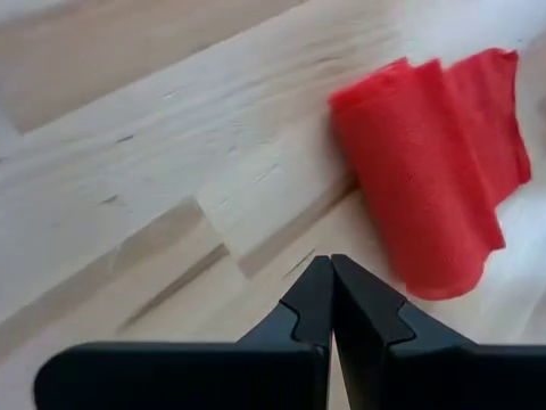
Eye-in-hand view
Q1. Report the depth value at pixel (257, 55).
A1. I'd estimate 15.1 cm.

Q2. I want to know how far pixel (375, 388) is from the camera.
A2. Pixel (375, 388) sits about 6.4 cm away.

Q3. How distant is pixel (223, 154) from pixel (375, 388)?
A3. Around 10.3 cm, point to point.

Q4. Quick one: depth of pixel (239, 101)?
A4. About 14.8 cm.

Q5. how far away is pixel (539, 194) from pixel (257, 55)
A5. It comes to 24.2 cm.

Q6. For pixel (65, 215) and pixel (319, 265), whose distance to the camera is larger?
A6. Pixel (65, 215) is the more distant one.

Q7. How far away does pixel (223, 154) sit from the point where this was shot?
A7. It's 14.5 cm away.

